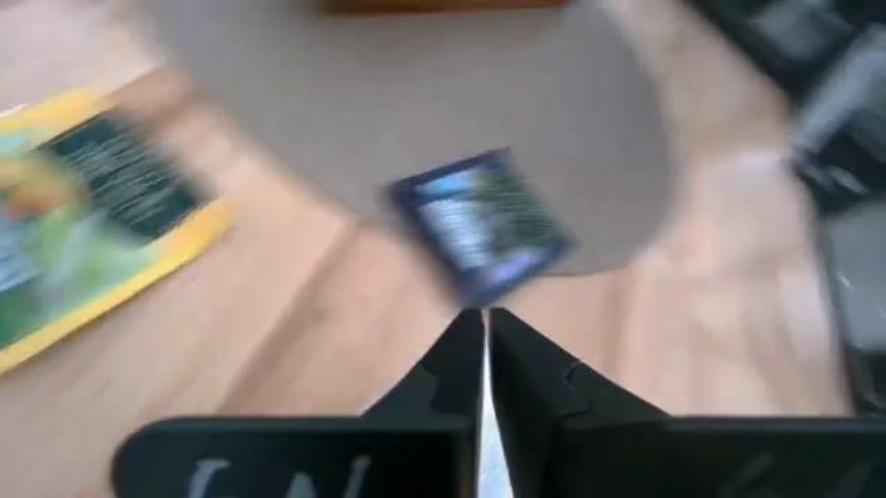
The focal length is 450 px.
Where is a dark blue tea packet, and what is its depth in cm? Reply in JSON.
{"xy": [476, 220], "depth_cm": 20.0}
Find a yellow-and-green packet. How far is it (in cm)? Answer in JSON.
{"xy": [83, 220], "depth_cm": 12.8}
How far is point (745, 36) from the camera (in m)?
0.55
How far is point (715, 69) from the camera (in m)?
0.48
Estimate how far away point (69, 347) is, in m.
0.12
